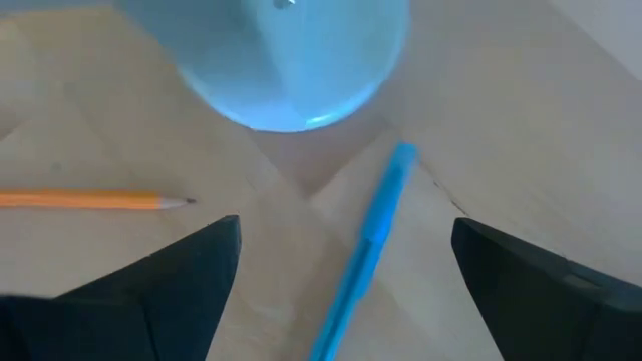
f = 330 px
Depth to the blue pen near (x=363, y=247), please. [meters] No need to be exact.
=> Looks like 0.14 metres.
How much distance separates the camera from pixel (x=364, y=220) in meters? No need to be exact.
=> Estimated at 0.14 metres.
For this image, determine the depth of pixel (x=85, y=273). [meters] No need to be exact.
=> Close to 0.15 metres.
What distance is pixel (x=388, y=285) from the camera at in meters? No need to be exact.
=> Depth: 0.14 metres.
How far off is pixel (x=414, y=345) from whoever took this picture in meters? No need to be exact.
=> About 0.13 metres from the camera.
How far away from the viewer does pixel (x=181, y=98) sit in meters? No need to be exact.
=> 0.15 metres from the camera.
